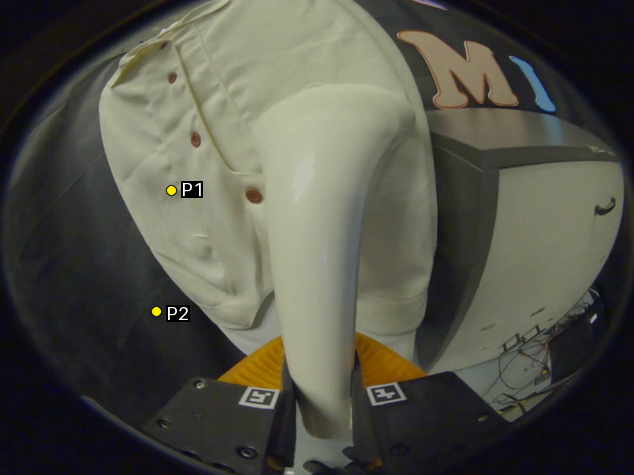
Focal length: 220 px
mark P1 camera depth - 19.1 cm.
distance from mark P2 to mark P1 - 29.2 cm.
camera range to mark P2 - 30.9 cm.
